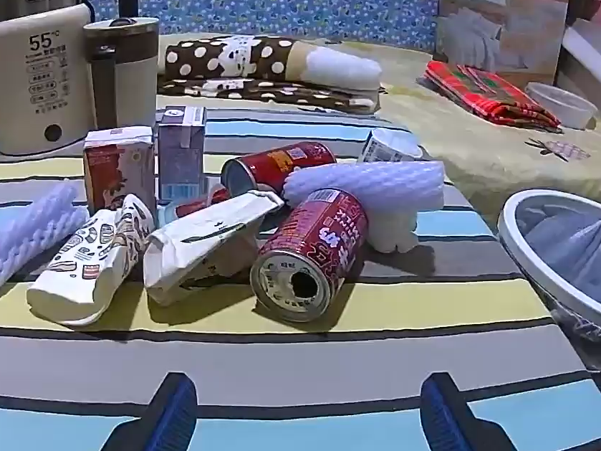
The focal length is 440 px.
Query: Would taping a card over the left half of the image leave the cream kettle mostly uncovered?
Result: no
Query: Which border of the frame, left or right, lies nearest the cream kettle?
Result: left
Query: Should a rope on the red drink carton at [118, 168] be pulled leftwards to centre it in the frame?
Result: no
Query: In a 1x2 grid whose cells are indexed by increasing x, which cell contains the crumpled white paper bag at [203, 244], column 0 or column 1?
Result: column 0
